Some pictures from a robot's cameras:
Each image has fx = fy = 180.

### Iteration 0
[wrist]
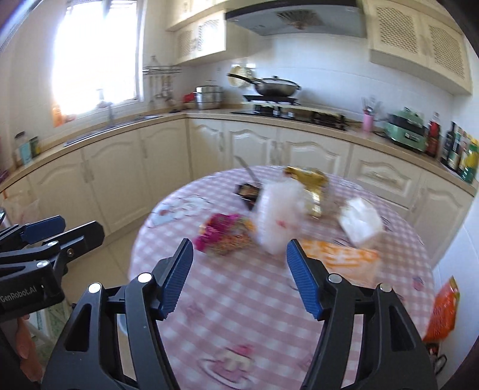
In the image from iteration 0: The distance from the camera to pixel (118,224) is 1.161 m.

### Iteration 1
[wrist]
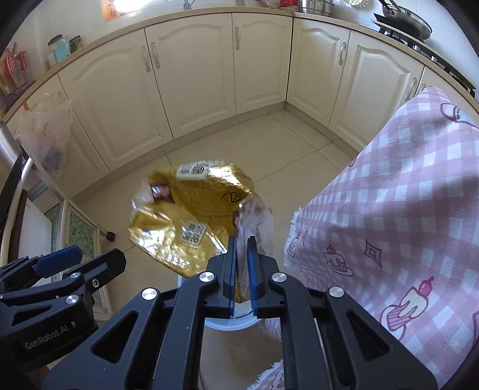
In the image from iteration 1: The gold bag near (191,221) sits 0.145 m from the camera.

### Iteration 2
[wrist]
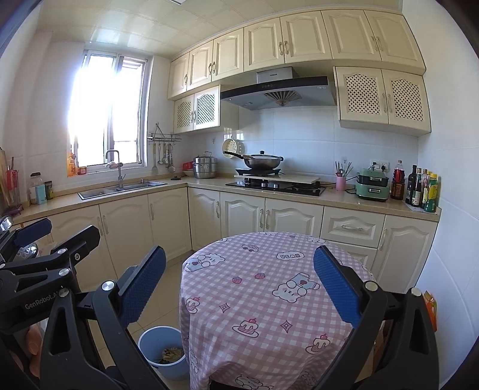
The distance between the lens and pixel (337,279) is 0.084 m.
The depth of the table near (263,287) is 0.431 m.
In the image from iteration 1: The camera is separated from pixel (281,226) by 0.769 m.
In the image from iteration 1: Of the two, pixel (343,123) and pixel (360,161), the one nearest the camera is pixel (360,161).
